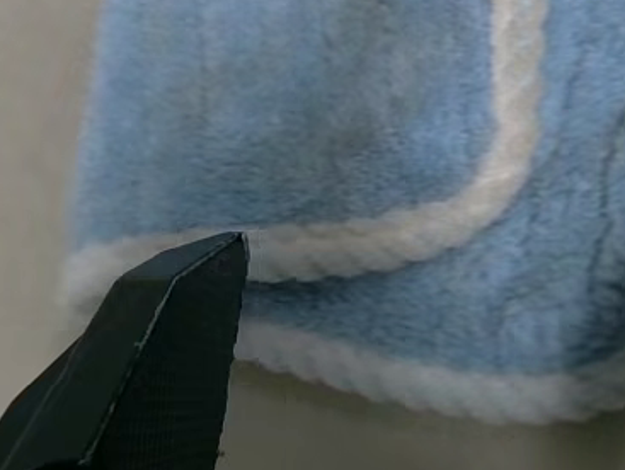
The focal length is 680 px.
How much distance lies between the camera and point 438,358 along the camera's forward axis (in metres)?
0.103

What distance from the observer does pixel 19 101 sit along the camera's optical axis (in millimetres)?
147

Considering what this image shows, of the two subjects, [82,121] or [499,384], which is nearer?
[499,384]

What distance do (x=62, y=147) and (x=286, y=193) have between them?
5.5cm

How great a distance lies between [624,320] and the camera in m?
0.094

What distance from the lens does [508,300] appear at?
0.098 metres

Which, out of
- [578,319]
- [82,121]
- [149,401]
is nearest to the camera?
[149,401]

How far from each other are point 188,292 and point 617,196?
62 mm

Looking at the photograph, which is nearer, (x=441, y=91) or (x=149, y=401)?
(x=149, y=401)

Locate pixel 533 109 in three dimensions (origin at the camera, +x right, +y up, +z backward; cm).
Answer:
(3.4, 1.9, -10.0)

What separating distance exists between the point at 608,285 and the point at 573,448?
25 millimetres

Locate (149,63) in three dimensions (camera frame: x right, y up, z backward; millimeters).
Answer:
(-30, 32, -128)

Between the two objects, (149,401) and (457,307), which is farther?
(457,307)

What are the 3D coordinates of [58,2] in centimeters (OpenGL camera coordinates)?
(-5.3, 4.9, -14.6)

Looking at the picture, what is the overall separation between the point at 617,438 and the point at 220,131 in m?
0.080

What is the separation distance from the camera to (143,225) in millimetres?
121

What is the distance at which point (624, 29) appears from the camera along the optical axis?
0.098m

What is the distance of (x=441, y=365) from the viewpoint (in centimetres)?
10.2

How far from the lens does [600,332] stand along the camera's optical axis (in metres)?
0.095

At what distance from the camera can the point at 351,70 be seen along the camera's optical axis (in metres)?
0.111

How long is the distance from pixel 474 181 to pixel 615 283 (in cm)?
2.6

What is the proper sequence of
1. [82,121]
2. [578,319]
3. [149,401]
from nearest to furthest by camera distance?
[149,401] → [578,319] → [82,121]
